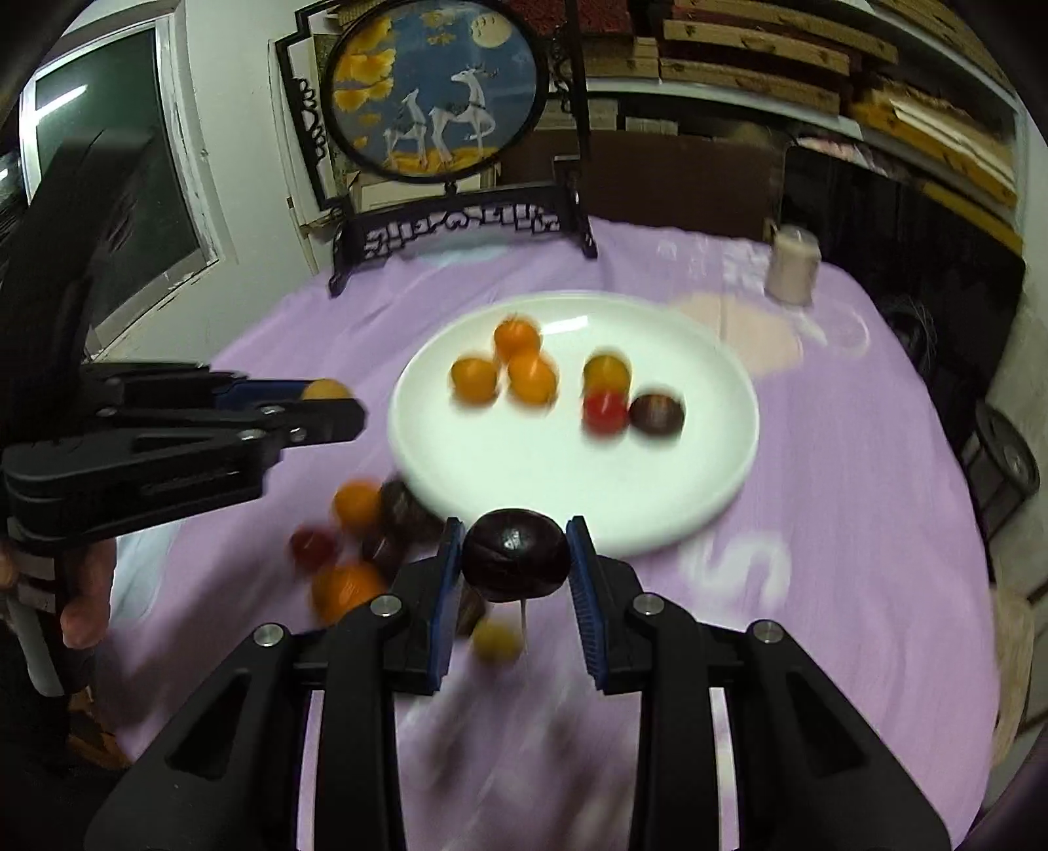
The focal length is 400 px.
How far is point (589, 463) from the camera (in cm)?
25.7
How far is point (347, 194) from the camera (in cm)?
48.6
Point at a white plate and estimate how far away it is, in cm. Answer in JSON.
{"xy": [642, 491], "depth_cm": 23.6}
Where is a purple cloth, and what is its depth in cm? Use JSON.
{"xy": [849, 539], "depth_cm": 18.7}
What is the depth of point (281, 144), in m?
0.975
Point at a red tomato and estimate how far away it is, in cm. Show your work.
Location: (606, 412)
Opposite edges: (583, 413), (628, 413)
Apparent span = 628 - 583 = 45 px
Real span ≈ 3.0 cm
Distance = focal length × real span / apparent span = 400 × 3.0 / 45 = 26.7 cm
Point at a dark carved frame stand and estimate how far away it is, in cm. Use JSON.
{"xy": [551, 205], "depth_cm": 53.0}
